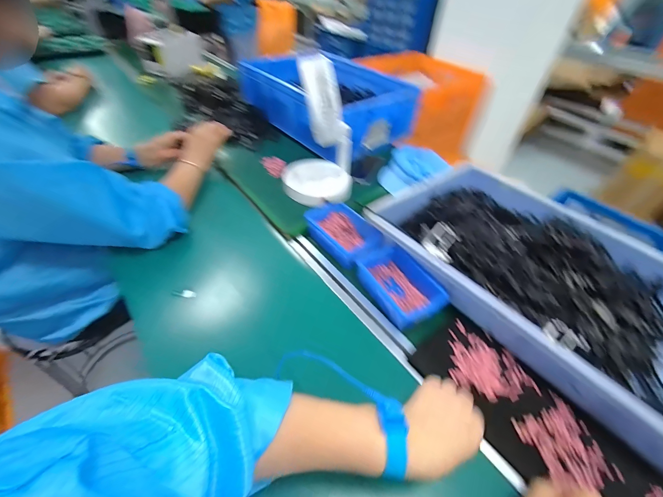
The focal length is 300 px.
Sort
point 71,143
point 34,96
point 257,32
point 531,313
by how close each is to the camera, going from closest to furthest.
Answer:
point 531,313
point 71,143
point 34,96
point 257,32

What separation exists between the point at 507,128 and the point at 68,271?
2132 mm

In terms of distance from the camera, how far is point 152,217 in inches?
21.95

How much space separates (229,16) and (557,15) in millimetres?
1939

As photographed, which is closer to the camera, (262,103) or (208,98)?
(262,103)

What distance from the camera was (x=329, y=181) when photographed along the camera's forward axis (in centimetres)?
73.6

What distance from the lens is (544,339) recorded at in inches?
17.20

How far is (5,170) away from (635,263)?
110.0 cm

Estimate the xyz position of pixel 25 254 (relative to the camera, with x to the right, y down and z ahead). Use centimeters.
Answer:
(-54.9, 1.1, 54.6)

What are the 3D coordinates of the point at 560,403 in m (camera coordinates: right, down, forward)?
(0.323, 0.217, 0.428)

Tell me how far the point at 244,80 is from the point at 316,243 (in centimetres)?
65.8

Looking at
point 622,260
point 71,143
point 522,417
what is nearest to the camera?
point 522,417

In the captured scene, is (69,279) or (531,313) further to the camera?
(69,279)

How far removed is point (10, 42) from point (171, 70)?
3.198 feet

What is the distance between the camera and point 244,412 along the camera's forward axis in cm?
27.6

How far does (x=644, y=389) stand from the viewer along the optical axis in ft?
1.438

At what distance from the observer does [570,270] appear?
51.9 centimetres

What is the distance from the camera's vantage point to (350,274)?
1.980ft

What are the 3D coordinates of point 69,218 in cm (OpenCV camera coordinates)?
(-47.8, -5.5, 55.5)

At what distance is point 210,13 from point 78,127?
143.5 cm

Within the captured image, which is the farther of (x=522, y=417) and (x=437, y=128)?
(x=437, y=128)

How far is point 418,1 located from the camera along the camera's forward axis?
54.56 inches

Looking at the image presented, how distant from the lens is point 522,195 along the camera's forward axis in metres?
0.695
